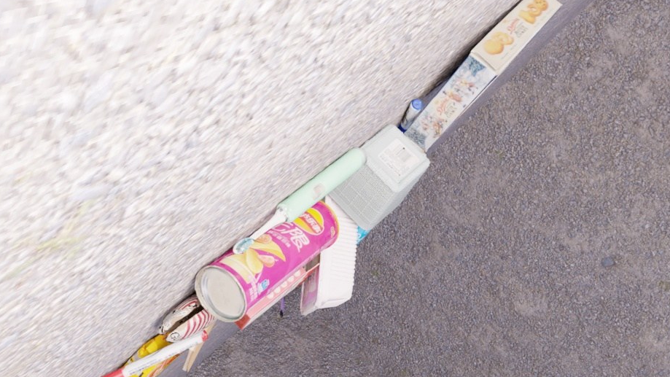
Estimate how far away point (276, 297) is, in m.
0.938
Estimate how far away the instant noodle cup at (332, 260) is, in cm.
100.8
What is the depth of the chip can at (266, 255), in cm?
79.6
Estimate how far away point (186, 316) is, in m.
0.813
